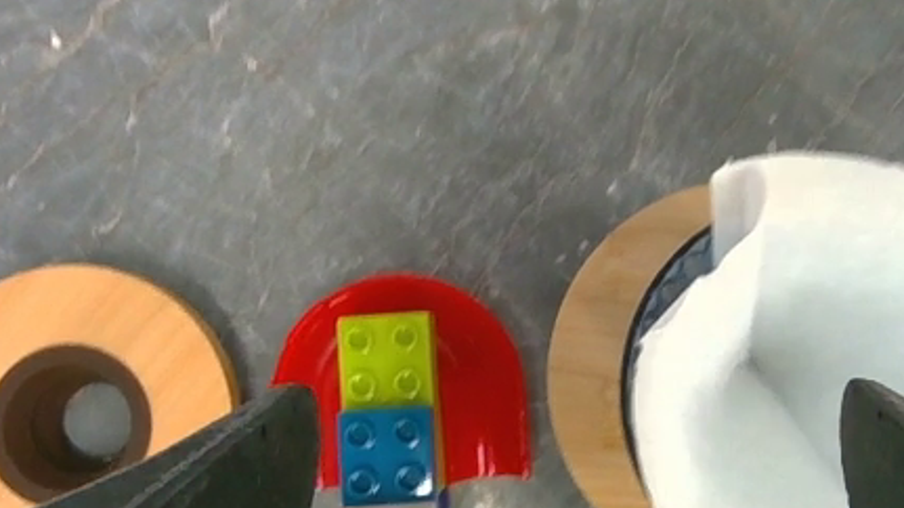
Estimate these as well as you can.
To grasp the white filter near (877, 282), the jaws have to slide right.
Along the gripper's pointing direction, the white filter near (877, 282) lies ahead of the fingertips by 6.2 cm.
